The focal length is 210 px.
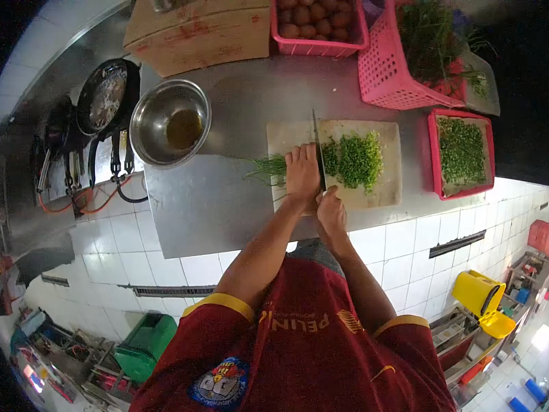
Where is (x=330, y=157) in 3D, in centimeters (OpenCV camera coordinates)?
(13.1, -11.7, 48.0)

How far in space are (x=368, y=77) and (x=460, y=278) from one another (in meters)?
2.346

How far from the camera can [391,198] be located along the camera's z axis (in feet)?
1.665

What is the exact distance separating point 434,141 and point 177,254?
0.787m

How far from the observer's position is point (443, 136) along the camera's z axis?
48.1 centimetres

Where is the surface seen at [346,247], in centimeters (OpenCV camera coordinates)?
(14.7, 8.6, 41.3)

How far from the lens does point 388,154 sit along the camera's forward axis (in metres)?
0.488

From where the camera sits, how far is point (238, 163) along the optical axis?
48.7cm

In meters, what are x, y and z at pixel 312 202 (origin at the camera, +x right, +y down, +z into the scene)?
(0.086, -0.007, 0.473)

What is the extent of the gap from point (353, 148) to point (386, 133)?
0.384 ft

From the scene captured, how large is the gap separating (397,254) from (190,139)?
5.250 feet

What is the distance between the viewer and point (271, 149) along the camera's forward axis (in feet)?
1.576

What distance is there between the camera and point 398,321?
29.4 centimetres

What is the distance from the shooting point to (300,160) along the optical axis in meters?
0.449

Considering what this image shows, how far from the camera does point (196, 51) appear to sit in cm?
40.7

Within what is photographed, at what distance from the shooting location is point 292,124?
47.1cm

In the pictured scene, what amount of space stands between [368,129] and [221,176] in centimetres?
38.6

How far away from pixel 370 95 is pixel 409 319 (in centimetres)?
49.4
